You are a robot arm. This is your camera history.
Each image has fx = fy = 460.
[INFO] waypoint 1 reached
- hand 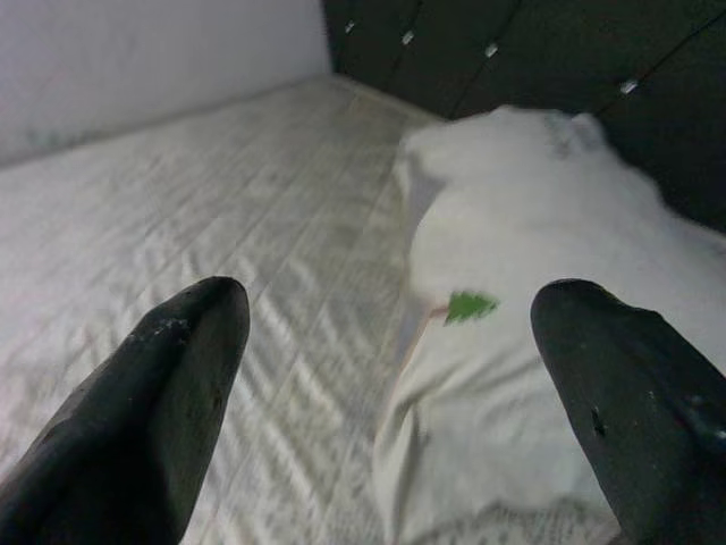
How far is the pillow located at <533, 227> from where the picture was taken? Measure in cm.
The camera sees the pillow located at <533, 227> at a depth of 46.0 centimeters.
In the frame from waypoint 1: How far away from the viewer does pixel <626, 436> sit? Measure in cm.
In camera coordinates, pixel <626, 436> has a depth of 6.9 centimeters.
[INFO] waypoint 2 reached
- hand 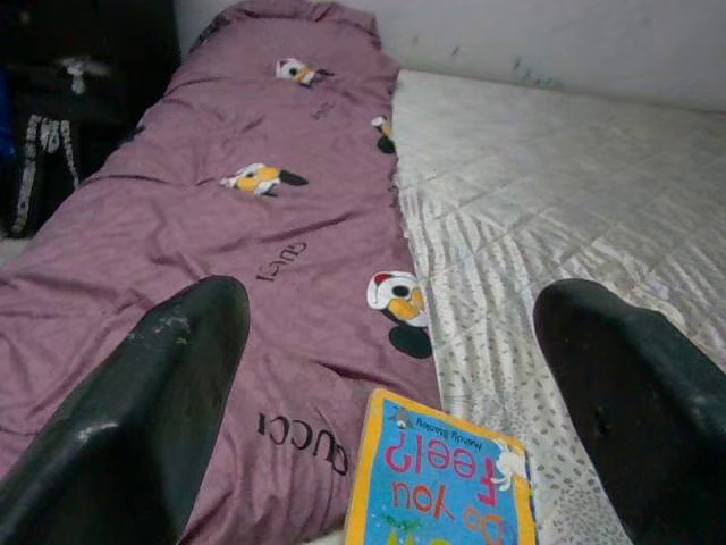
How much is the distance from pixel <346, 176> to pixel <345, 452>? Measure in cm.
Taking depth into account, pixel <346, 176> and pixel <345, 452> are 50.1 centimeters apart.
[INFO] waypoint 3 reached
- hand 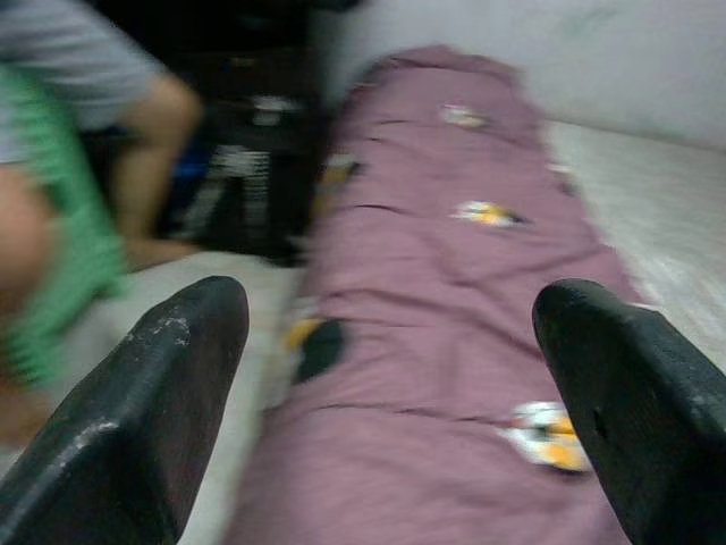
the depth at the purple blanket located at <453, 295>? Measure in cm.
In camera coordinates, the purple blanket located at <453, 295> has a depth of 61.6 centimeters.
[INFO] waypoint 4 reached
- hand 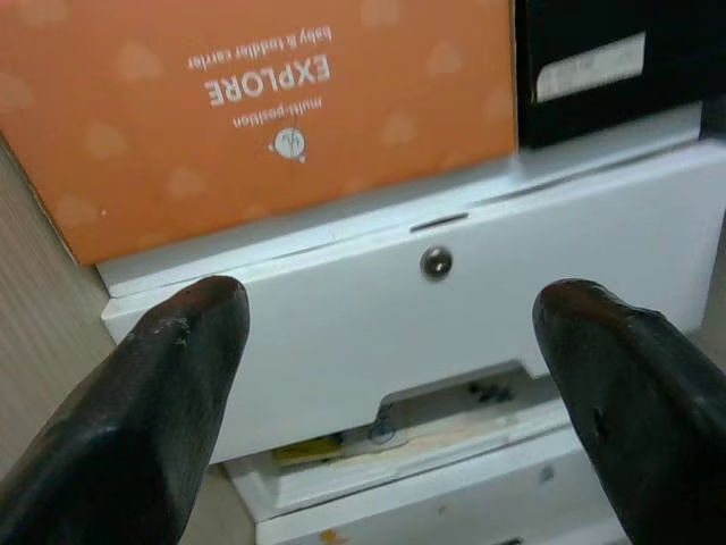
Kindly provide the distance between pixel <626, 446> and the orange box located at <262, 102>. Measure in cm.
The 3D distance between pixel <626, 446> and the orange box located at <262, 102> comes to 23.7 centimeters.
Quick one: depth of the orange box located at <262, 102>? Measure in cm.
The orange box located at <262, 102> is at a depth of 25.0 centimeters.
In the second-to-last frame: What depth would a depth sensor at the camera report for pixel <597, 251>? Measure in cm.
From the lens, pixel <597, 251> is about 76.9 centimeters away.
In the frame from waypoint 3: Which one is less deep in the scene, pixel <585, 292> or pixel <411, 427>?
In the depth comparison of pixel <585, 292> and pixel <411, 427>, the closer one is pixel <585, 292>.
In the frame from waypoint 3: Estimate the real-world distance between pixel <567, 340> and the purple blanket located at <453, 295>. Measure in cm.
From pixel <567, 340> to the purple blanket located at <453, 295> it is 53.3 centimeters.
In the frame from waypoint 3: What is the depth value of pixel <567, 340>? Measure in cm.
Along the camera's viewing axis, pixel <567, 340> is 8.8 centimeters out.
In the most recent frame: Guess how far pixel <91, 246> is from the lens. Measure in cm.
From where the picture was taken, pixel <91, 246> is about 26.4 centimeters away.
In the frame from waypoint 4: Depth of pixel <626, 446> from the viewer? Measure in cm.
Pixel <626, 446> sits 6.9 centimeters from the camera.
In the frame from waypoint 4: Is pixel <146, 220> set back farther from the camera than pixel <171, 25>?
yes
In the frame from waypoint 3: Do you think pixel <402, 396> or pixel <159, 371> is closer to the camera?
Looking at pixel <402, 396> and pixel <159, 371>, what sits nearer the lens is pixel <159, 371>.
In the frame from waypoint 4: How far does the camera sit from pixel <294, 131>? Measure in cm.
From where the picture was taken, pixel <294, 131> is about 26.0 centimeters away.
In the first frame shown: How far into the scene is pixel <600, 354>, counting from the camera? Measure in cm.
The camera depth at pixel <600, 354> is 7.6 centimeters.
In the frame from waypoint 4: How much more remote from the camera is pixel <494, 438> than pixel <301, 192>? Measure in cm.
From the viewpoint, pixel <494, 438> is farther than pixel <301, 192> by approximately 16.7 centimeters.
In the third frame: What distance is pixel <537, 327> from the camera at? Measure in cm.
Pixel <537, 327> has a depth from the camera of 10.4 centimeters.
